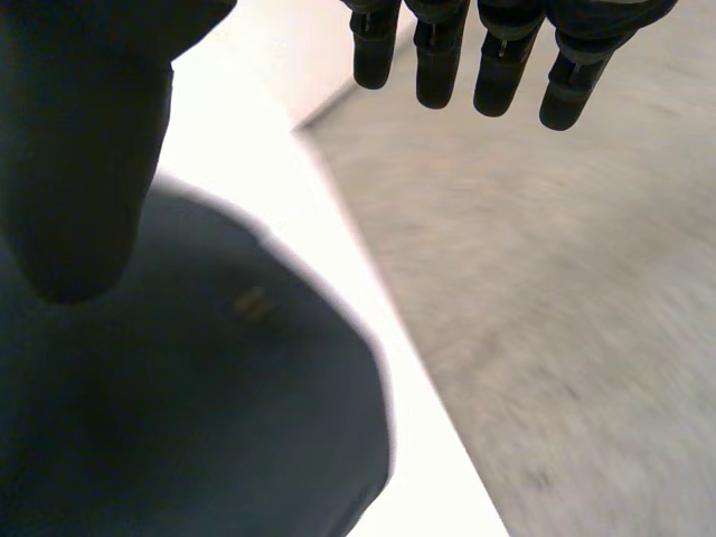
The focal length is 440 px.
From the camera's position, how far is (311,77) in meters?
0.86

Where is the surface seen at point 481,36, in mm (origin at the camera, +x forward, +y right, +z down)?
(803, 234, -419)

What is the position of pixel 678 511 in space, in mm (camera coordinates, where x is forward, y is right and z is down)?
(500, 371, 283)

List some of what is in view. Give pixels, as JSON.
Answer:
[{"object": "cloth", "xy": [203, 415]}]

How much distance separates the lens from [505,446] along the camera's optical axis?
606 mm

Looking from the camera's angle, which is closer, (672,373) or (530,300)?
(672,373)

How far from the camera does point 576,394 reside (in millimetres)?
580

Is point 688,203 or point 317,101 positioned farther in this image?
point 317,101

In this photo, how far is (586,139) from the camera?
0.66m

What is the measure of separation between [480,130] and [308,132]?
0.38 metres

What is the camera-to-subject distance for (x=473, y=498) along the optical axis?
1.790ft

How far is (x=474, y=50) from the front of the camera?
2.634 feet

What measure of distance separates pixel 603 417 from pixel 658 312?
152mm

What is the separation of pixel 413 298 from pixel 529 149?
30.2 cm

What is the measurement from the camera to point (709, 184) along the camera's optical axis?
568mm

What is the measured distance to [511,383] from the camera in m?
0.62

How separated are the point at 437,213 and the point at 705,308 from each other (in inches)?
15.25
